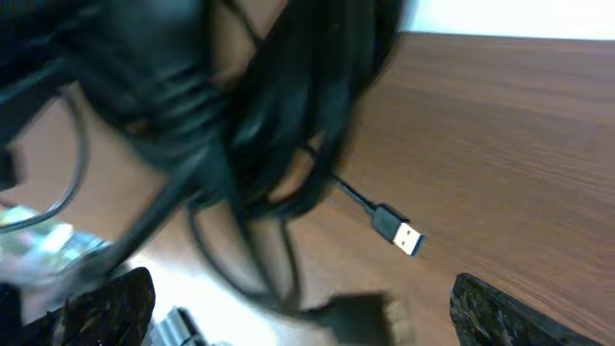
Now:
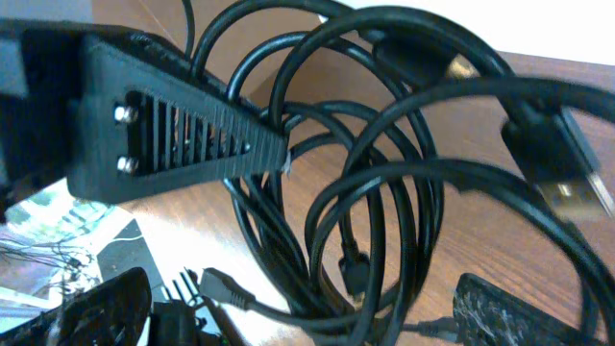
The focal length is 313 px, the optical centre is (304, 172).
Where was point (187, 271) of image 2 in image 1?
[178, 309]
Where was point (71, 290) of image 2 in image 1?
hidden
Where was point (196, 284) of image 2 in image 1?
[187, 324]
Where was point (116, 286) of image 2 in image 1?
on the gripper
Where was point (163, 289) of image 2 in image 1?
[153, 333]
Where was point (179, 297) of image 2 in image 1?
[169, 341]
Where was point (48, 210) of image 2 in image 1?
[49, 239]
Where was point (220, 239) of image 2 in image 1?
[210, 271]
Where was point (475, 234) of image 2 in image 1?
[486, 251]
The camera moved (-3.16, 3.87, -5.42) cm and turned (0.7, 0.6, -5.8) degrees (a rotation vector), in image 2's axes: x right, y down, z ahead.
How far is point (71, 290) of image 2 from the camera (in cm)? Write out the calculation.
In image 1: hidden, so can't triangulate
Depth by eye ≈ 193.6 cm
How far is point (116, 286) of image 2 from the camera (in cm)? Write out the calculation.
In image 1: it moves with the camera, so can't triangulate
Depth by eye ≈ 7.9 cm
